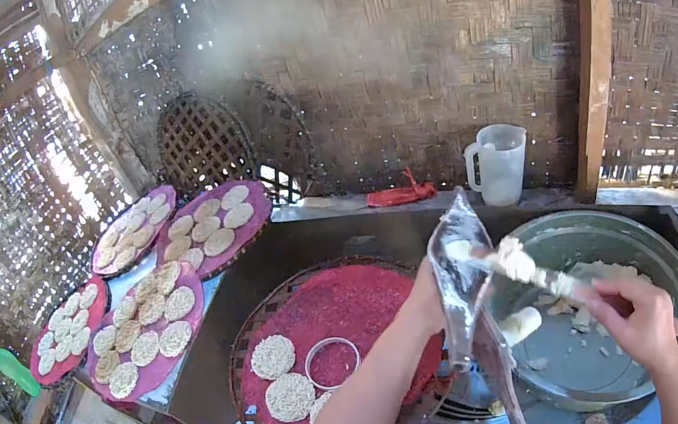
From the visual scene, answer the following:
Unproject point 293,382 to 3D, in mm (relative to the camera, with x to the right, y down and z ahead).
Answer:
(-79, 256, 526)

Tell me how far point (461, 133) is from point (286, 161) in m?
0.480

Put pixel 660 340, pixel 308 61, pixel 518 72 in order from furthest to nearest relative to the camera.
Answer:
pixel 308 61 > pixel 518 72 > pixel 660 340

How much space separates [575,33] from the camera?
22.62 inches

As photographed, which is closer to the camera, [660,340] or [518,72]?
[660,340]

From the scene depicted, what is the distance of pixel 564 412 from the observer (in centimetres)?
50.3

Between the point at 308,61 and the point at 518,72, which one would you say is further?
the point at 308,61

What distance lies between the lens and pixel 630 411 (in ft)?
1.453

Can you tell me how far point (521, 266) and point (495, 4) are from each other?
546 millimetres

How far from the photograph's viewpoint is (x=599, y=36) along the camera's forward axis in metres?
0.490

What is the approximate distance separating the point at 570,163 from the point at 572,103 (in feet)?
0.522

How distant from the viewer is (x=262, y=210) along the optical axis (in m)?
0.846

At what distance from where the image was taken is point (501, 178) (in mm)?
784

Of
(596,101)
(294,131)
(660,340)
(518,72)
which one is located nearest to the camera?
(660,340)

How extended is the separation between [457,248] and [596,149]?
0.520 meters

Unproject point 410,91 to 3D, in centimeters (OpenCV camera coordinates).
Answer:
(15.1, -27.0, 79.3)

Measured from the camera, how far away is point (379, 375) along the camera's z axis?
0.354 meters

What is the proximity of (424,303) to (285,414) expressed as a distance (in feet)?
0.952

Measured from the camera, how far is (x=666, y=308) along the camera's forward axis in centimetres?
24.3

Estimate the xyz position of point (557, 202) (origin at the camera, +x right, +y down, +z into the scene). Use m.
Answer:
(0.526, -0.030, 0.795)

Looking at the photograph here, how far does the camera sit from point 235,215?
0.870 m

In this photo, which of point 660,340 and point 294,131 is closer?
point 660,340

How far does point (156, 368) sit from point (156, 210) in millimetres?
573
